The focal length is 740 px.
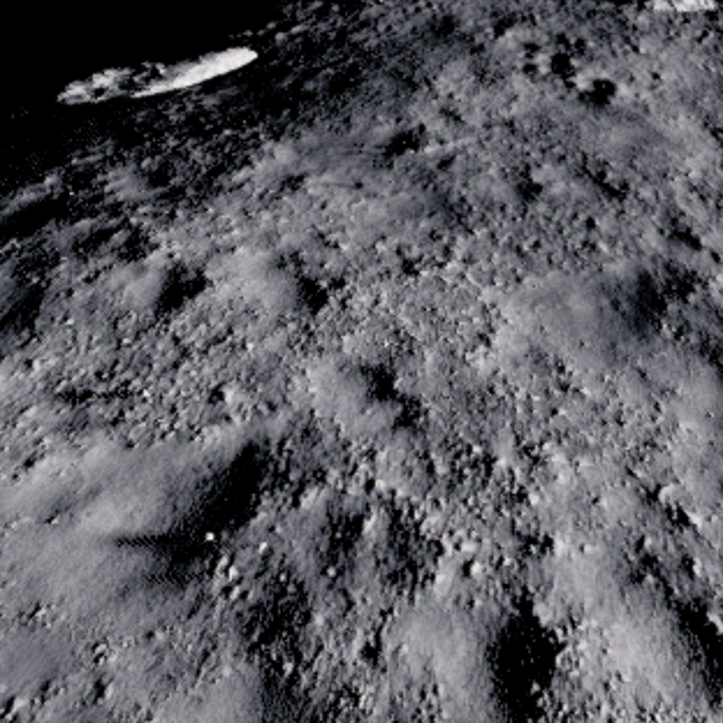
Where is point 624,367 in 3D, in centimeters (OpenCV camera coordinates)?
(217, 4, 591)

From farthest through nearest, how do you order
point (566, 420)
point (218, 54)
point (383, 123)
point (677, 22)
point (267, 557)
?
point (677, 22) → point (218, 54) → point (383, 123) → point (566, 420) → point (267, 557)

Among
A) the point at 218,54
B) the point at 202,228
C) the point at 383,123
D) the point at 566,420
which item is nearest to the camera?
the point at 566,420

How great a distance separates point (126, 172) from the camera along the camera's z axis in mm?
8478

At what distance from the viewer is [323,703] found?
12.6 feet

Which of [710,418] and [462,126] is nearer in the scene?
[710,418]

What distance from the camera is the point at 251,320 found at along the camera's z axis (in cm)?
628

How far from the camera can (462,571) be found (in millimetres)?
4391

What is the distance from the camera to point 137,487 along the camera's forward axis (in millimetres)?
4886

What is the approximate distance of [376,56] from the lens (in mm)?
12178

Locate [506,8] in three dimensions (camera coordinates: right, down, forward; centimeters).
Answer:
(302, -754, 1457)

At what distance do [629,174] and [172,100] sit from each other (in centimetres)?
640

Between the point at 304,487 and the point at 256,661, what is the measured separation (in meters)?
1.11

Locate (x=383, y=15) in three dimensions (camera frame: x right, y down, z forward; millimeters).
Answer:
(405, -6832, 13876)

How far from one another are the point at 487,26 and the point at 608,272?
340 inches

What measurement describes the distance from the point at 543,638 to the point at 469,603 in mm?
431

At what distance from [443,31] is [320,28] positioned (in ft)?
7.50

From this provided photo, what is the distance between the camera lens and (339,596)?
4.28 metres

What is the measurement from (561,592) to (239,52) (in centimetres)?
1036

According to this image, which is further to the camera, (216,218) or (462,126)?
(462,126)

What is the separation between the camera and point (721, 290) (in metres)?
6.77

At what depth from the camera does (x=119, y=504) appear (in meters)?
4.79

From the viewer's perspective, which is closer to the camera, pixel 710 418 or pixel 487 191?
pixel 710 418
